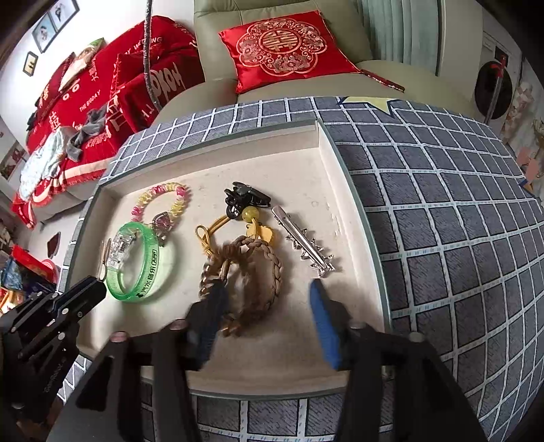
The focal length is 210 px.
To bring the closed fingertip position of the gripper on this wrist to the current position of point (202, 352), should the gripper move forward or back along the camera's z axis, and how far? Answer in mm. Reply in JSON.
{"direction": "back", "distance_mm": 61}

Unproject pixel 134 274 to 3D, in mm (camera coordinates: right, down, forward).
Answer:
(-127, 41, 170)

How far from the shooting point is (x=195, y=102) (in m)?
0.49

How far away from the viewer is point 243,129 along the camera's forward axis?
25.0cm

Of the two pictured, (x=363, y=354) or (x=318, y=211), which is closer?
(x=363, y=354)

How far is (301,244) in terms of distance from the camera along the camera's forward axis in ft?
0.48

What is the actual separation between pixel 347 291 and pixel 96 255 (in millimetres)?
274

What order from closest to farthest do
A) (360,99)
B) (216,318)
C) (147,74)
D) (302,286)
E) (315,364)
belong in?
(216,318) → (315,364) → (302,286) → (360,99) → (147,74)

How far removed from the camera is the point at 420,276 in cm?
12.3

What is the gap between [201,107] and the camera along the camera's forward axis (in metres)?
0.47

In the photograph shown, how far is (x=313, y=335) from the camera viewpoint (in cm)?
12.1

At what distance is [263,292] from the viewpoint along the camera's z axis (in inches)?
5.47

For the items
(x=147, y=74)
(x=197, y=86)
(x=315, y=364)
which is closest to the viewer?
(x=315, y=364)

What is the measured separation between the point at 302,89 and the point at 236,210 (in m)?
0.50

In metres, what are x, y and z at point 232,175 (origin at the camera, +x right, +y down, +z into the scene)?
(-0.034, -0.056, 0.203)

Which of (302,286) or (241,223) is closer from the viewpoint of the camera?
(302,286)

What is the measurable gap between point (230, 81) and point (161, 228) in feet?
2.52

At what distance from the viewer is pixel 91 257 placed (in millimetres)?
191

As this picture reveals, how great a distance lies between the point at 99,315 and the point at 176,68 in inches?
44.90

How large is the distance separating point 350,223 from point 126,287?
0.20 metres

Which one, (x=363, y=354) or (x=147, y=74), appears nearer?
(x=363, y=354)

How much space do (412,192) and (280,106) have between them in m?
0.22

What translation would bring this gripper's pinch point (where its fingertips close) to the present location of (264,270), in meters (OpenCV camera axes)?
(-0.002, -0.009, 0.017)

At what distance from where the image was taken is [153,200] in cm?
21.2

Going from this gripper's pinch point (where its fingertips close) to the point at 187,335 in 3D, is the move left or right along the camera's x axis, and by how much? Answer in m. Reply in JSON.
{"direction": "left", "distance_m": 0.032}

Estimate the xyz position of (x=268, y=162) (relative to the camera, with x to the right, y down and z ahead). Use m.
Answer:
(0.002, -0.070, 0.203)

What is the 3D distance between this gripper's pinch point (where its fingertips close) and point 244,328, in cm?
3.3
